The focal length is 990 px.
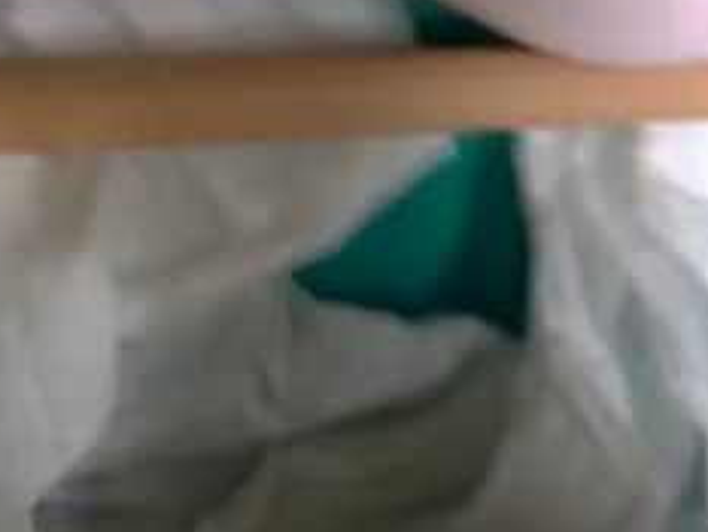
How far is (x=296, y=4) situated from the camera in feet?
0.253

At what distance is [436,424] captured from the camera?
0.295 feet

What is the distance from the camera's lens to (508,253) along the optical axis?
8.9 centimetres

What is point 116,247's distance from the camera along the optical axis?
0.079 meters

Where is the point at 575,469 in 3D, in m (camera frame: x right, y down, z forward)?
(0.020, 0.019, 0.089)

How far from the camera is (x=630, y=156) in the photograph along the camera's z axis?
8.4cm

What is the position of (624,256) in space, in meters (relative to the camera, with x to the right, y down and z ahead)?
(0.024, -0.001, 0.087)

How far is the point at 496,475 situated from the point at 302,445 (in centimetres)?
1.8

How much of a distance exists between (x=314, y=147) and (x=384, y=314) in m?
0.018

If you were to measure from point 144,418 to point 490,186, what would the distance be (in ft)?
0.118

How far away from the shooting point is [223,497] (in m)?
0.089

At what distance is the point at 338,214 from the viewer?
8.1 centimetres

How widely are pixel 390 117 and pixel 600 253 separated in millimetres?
24

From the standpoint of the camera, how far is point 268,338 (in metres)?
0.085

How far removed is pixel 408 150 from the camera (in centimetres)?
8.0

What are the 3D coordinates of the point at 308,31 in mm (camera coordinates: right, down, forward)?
(-3, -18, 78)
